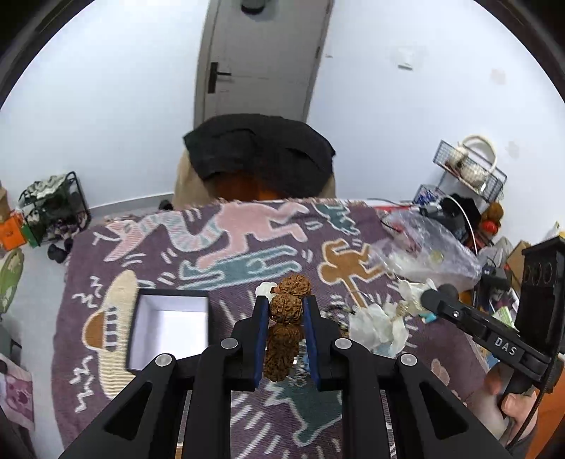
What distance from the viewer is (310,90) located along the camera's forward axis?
138.3 centimetres

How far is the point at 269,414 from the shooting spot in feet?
0.69

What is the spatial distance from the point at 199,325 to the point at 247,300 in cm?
8.6

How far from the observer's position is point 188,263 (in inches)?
14.12

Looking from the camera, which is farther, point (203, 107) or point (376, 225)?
point (203, 107)

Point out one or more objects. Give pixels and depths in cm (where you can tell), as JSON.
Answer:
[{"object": "open white-lined box", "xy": [169, 327], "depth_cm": 26.6}, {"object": "pale wall", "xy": [106, 124]}, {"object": "grey door", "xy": [263, 60], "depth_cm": 109.9}, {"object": "table", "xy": [141, 254], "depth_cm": 35.0}, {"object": "black shoe rack", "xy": [53, 208]}, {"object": "chair", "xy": [234, 186], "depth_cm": 65.1}]

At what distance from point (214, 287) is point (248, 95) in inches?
58.38

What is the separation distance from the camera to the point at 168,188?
1.54m

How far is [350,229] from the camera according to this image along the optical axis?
0.51 m

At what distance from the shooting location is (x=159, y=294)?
0.838ft

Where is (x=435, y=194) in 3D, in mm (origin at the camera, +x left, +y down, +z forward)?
(-578, -197, 666)

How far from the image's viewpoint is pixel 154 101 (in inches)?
40.21

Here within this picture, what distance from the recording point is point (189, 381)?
6.4 centimetres

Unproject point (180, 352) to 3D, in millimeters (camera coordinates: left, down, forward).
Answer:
(140, 144, 243)

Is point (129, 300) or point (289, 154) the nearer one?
point (129, 300)

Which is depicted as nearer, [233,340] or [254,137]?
[233,340]

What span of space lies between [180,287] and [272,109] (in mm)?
1561

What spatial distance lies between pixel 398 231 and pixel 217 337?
1.441 feet
